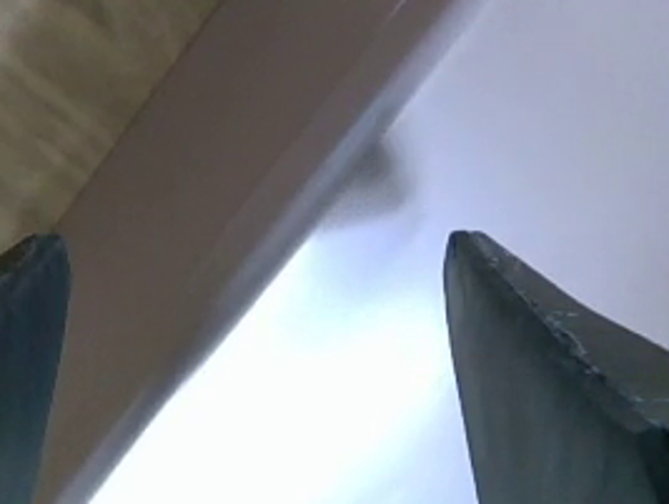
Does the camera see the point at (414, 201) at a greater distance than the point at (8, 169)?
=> No
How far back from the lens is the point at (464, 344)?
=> Approx. 146 mm
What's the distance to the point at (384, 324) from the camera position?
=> Approx. 171 mm
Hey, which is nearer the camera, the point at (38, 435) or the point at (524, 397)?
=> The point at (524, 397)
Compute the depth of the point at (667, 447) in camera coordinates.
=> Approx. 78 mm
